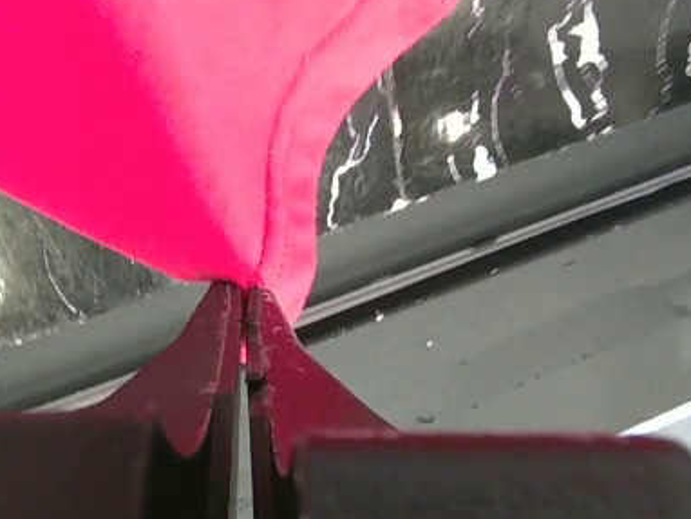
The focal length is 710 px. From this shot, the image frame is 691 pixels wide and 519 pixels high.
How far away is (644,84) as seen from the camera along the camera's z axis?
28.0 cm

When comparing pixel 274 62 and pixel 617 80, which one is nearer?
pixel 274 62

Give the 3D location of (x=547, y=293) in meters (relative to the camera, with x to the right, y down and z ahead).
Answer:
(0.083, 0.014, 0.308)

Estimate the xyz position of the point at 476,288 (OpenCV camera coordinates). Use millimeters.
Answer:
(52, 11, 293)

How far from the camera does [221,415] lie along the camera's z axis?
8.1 centimetres

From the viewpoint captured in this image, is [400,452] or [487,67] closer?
[400,452]

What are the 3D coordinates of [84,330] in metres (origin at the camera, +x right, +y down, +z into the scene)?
(-0.089, 0.024, 0.233)

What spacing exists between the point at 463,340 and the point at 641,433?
0.428ft

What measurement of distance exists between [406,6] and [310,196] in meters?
0.066

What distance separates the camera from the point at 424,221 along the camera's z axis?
27.1 centimetres

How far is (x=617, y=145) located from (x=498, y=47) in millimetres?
75

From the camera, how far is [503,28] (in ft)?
0.803

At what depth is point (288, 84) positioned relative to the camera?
211 mm

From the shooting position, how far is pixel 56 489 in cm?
3.1

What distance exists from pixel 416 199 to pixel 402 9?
0.072 meters

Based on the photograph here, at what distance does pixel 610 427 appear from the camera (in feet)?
1.187

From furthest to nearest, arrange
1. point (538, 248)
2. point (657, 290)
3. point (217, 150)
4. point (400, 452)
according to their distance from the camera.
point (657, 290)
point (538, 248)
point (217, 150)
point (400, 452)

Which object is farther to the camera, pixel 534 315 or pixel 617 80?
pixel 534 315

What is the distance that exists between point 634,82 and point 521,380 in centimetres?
13.3

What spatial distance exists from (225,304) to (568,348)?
23.3cm

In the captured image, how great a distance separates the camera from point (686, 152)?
0.311 metres

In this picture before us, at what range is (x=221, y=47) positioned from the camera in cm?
19.9

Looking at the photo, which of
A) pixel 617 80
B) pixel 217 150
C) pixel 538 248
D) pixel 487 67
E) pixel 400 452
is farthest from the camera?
pixel 538 248
